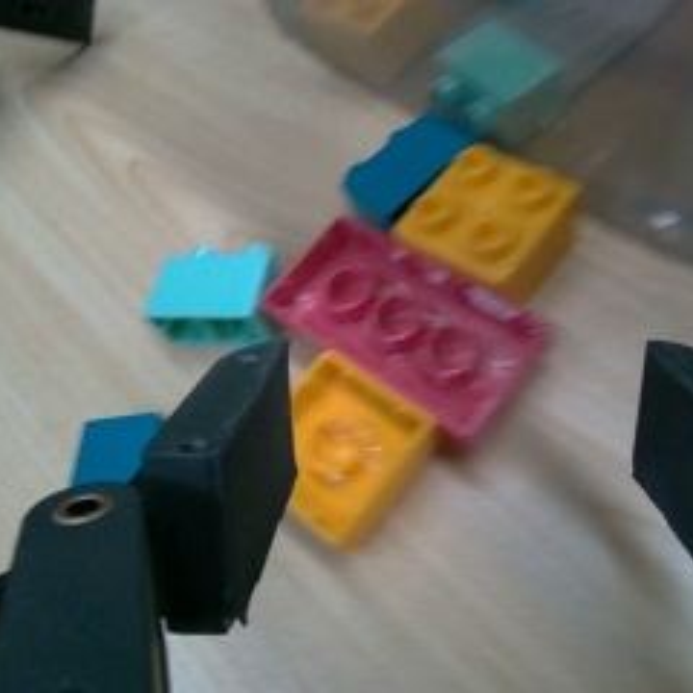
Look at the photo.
### Moving the yellow brick at (489, 223) which way, left or right, would make it more off-centre in the picture?
1. left
2. right
2

### Does dragging the yellow brick at (489, 223) rightward take it away from the middle of the image?
1. no
2. yes
2

